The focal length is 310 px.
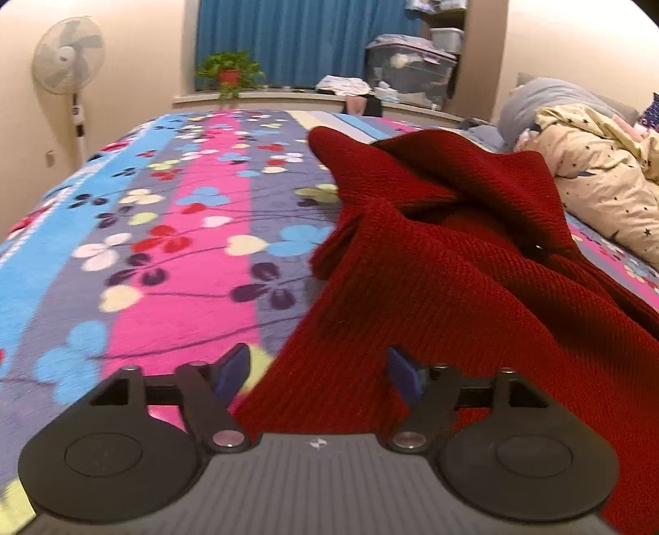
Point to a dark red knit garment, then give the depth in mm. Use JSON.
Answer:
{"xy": [453, 288], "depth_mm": 169}

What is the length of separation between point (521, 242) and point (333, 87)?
6.240 ft

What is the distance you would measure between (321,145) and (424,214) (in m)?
0.153

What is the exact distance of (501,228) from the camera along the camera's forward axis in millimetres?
304

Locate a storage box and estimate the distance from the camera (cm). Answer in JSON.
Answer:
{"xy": [412, 66], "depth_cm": 167.0}

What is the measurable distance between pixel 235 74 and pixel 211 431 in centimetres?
207.2

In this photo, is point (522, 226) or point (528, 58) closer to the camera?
point (522, 226)

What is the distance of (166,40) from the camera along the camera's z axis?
3.886 feet

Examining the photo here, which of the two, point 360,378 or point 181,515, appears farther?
point 360,378

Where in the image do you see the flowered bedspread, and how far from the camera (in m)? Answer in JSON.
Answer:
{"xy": [164, 246], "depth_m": 0.288}

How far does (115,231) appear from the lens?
30.3cm

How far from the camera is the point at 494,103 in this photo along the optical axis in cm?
184.2

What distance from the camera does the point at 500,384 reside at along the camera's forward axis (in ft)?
0.264

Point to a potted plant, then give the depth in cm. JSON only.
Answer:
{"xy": [229, 74], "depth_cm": 155.9}

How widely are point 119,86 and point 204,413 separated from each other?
196.1cm

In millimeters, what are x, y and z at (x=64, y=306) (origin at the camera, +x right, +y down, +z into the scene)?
(-220, 27, 195)

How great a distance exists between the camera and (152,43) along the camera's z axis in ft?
3.810

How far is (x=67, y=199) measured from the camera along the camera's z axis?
360 mm

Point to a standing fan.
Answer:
(68, 51)

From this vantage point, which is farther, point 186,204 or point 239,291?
point 186,204

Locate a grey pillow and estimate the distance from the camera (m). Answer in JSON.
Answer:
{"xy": [547, 98], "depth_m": 0.700}

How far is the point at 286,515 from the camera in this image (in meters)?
0.039

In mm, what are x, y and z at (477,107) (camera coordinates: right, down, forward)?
(1200, -1290, 1867)
